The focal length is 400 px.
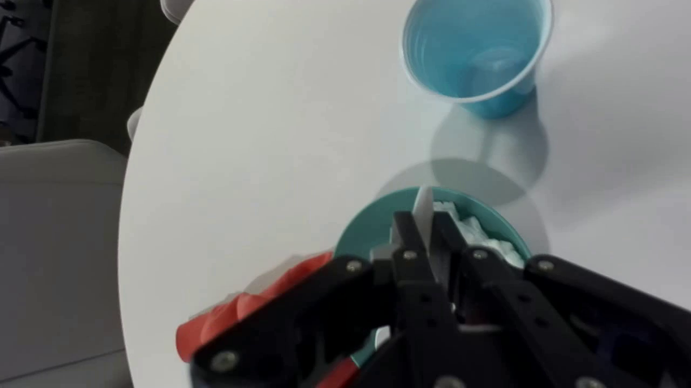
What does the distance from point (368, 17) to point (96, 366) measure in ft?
3.185

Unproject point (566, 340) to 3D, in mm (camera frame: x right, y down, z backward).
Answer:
(45, 30, -82)

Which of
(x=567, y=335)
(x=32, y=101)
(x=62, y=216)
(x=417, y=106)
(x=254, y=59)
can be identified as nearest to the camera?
(x=567, y=335)

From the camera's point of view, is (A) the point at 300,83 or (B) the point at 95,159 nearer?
(A) the point at 300,83

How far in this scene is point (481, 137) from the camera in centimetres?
36.6

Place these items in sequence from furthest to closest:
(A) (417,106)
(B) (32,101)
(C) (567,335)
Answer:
1. (B) (32,101)
2. (A) (417,106)
3. (C) (567,335)

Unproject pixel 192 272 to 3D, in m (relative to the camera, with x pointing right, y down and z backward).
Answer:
(-0.209, 0.104, -0.534)

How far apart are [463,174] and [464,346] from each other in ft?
1.006

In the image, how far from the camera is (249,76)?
51.2 cm

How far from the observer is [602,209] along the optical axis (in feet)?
1.041

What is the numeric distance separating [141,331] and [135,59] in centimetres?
194.7

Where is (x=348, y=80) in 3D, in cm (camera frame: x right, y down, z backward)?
(0.1, -12.8, -44.0)

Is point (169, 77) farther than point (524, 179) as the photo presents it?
Yes

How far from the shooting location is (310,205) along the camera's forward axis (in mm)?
451

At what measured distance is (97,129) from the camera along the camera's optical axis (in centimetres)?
218.5

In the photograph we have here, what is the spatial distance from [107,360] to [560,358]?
110.8 centimetres

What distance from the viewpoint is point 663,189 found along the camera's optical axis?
299 mm

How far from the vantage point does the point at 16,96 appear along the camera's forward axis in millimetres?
2288

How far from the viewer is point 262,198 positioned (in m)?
0.486

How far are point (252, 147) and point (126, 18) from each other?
218.1 centimetres

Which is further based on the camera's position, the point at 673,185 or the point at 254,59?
the point at 254,59

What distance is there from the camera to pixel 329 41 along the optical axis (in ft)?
1.496

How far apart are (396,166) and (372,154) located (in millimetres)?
31
